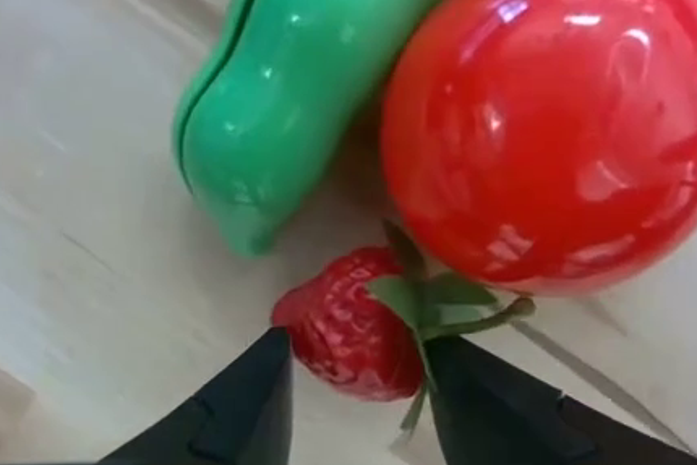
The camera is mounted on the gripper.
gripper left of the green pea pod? No.
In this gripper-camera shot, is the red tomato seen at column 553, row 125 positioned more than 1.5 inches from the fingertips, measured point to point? Yes.
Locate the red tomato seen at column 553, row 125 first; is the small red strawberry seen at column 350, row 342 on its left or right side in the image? left
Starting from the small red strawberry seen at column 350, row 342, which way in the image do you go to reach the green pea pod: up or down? up
